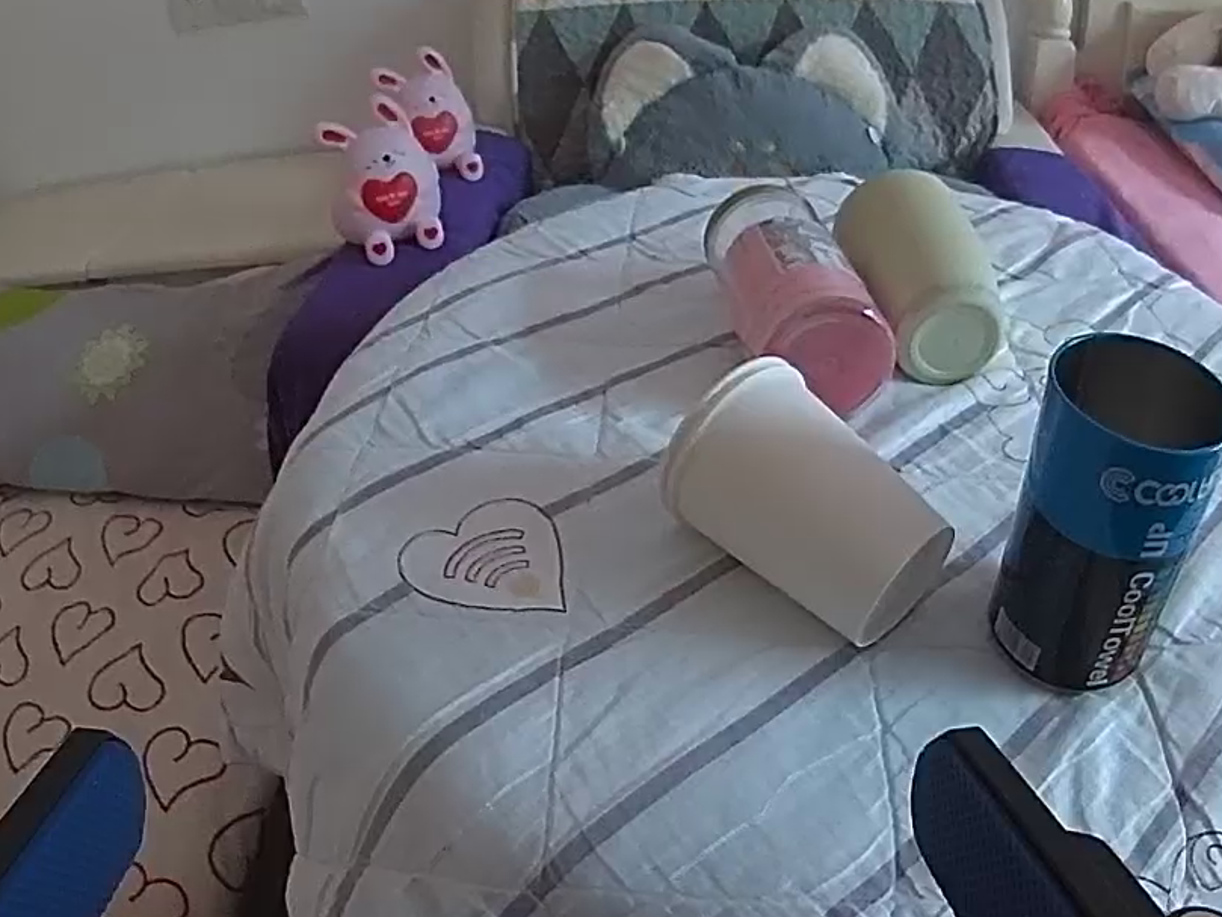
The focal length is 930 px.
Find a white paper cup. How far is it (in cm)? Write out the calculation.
Position in the image: (765, 466)
Endpoints: (746, 564), (866, 444)
Size in pixels = sqrt((866 - 746)^2 + (564 - 444)^2) = 170 px
Physical size: about 6.0 cm
Distance = focal length * physical size / size in pixels = 930 * 6.0 / 170 = 32.8 cm
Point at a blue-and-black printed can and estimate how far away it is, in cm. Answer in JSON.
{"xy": [1074, 520], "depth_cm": 24.8}
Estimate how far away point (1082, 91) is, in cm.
117.2
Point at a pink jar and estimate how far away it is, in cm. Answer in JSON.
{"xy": [798, 302], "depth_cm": 38.8}
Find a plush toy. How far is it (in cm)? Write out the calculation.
Position in the image: (387, 194)
Endpoints: (334, 197), (438, 178)
Size in pixels = sqrt((438 - 334)^2 + (197 - 178)^2) = 106 px
Physical size: about 10.9 cm
Distance = focal length * physical size / size in pixels = 930 * 10.9 / 106 = 95.6 cm
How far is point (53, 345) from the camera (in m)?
1.171
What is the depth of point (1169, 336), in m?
0.445
